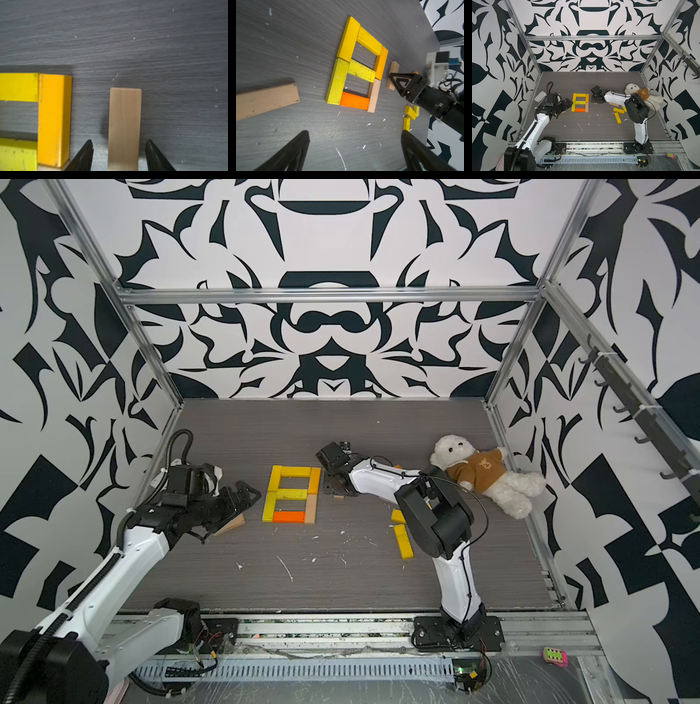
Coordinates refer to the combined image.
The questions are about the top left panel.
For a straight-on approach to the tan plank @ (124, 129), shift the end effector 0.2 centimetres right and 1.7 centimetres up.
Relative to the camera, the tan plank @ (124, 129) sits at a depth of 8.9 centimetres.
